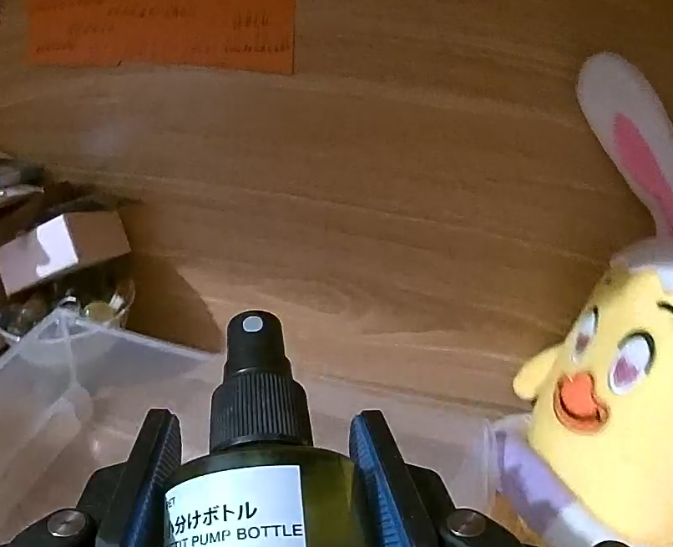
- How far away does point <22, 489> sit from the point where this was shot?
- 23.4 cm
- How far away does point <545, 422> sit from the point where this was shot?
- 24.5 cm
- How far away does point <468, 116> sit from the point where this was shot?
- 28.5 cm
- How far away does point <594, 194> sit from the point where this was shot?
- 28.6 cm
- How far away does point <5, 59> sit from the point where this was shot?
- 31.4 cm
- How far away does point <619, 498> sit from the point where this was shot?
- 18.8 cm
